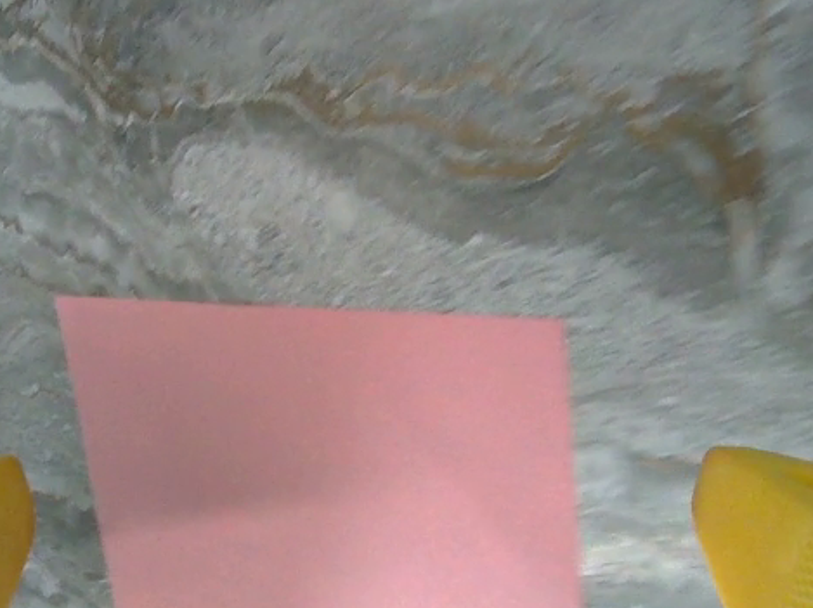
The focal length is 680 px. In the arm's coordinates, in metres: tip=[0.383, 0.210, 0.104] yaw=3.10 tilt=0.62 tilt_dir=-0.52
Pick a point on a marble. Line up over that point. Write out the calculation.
Marble: pixel (569, 64)
Spot straight below the gripper: (551, 318)
Offset right in the picture ~ 0.003 m
Offset up in the picture ~ 0.060 m
Picture right, in the arm's axes = (cos(yaw), sin(yaw)) = (cos(3.10), sin(3.10)) = (-0.999, 0.042)
Picture up, in the arm's axes = (-sin(yaw), cos(yaw)) = (-0.042, -0.999)
Move = offset right * picture right + offset up * picture up = 0.003 * (-0.999, 0.042) + 0.060 * (-0.042, -0.999) = (-0.006, -0.060) m
Target = tip + move = (0.383, 0.210) + (-0.006, -0.060) = (0.377, 0.150) m
Distance to move = sqrt((-0.006)**2 + (-0.060)**2) = 0.060 m
Lined up before the move (within 0.02 m)? 0.060 >= 0.02, so no
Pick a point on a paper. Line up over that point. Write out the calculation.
Paper: pixel (314, 475)
Spot straight below the gripper: (551, 318)
Offset right in the picture ~ -0.073 m
Offset up in the picture ~ -0.062 m
Picture right, in the arm's axes = (cos(yaw), sin(yaw)) = (cos(3.10), sin(3.10)) = (-0.999, 0.042)
Picture up, in the arm's axes = (-sin(yaw), cos(yaw)) = (-0.042, -0.999)
Move = offset right * picture right + offset up * picture up = -0.073 * (-0.999, 0.042) + (-0.062) * (-0.042, -0.999) = (0.076, 0.059) m
Target = tip + move = (0.383, 0.210) + (0.076, 0.059) = (0.459, 0.269) m
Distance to move = sqrt(0.076**2 + 0.059**2) = 0.096 m
Lined up before the move (within 0.02 m)? 0.096 >= 0.02, so no
